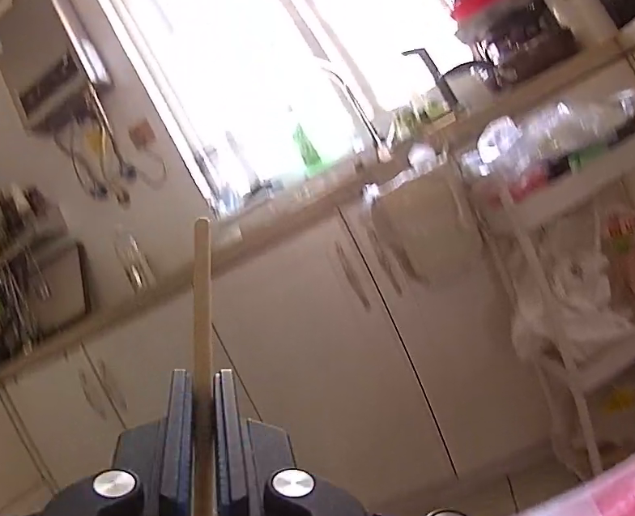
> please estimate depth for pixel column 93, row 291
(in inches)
67.8
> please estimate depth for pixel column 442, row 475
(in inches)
42.1
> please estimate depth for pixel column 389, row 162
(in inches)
38.0
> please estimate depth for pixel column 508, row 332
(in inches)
39.0
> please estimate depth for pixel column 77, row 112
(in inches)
63.8
